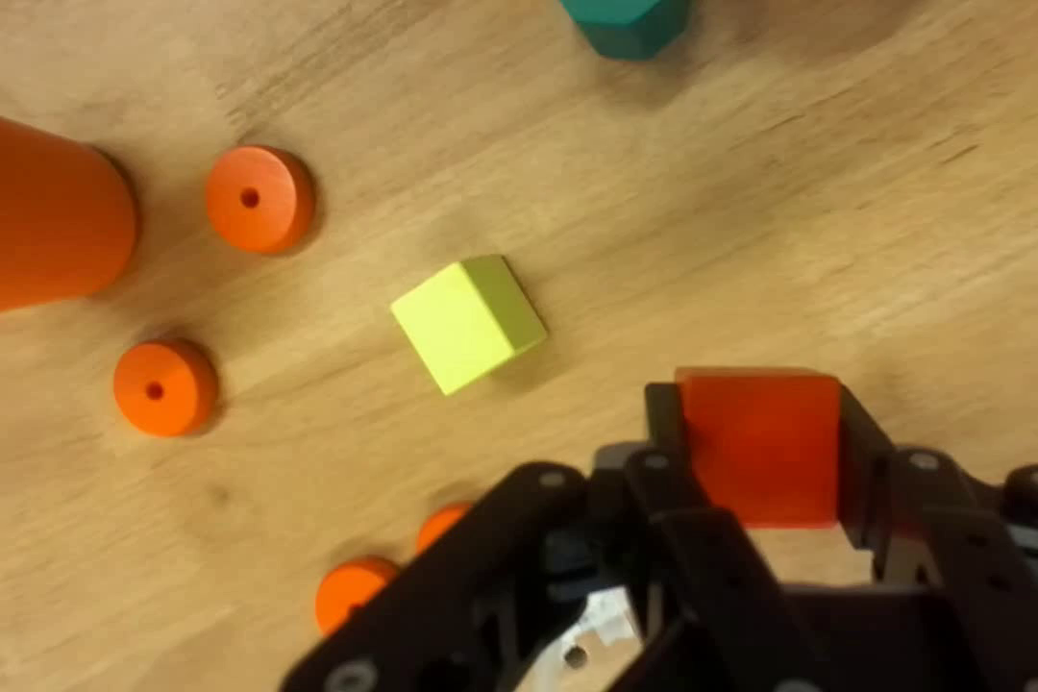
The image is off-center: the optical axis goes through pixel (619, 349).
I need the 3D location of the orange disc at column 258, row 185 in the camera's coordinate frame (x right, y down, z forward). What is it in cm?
[-12.4, -5.7, 24.3]
